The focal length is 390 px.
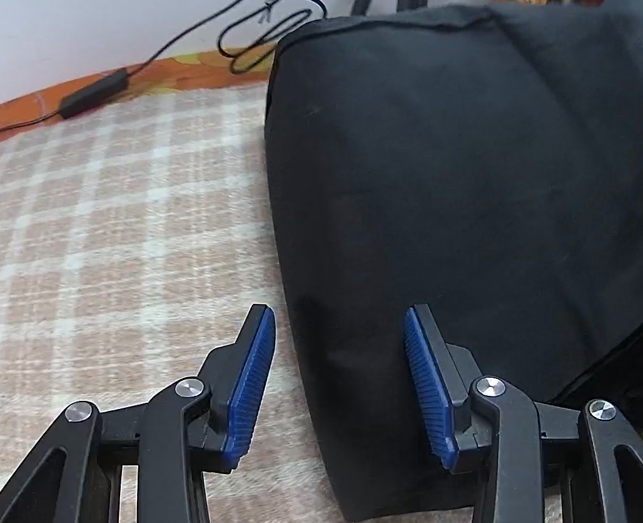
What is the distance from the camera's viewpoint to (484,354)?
0.380 ft

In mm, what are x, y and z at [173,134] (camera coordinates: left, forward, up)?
(95, 222, 78)

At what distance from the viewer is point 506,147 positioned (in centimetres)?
14.6

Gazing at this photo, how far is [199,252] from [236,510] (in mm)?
113

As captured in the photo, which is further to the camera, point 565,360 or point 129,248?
point 129,248

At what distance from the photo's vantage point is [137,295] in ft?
0.517

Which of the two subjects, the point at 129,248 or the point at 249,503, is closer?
the point at 249,503

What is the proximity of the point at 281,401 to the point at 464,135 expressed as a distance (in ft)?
0.423

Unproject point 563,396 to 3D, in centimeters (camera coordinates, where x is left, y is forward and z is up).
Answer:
(-8.2, 10.8, -5.0)

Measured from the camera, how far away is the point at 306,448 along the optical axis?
127 mm

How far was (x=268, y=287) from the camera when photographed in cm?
16.5

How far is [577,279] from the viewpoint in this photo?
124 millimetres

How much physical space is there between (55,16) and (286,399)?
0.349 metres

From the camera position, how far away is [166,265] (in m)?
0.168

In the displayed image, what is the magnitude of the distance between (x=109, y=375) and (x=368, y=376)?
0.340 ft

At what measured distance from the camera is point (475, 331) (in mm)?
120

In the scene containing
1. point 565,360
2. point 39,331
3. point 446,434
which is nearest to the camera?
point 446,434

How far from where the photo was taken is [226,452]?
71mm

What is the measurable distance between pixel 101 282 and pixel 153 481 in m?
0.130

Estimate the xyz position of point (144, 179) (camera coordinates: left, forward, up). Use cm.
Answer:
(10.1, 19.9, 4.4)

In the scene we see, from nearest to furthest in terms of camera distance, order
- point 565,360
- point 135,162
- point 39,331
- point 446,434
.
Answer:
1. point 446,434
2. point 565,360
3. point 39,331
4. point 135,162

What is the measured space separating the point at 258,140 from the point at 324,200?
0.349ft

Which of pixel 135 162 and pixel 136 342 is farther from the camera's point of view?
pixel 135 162
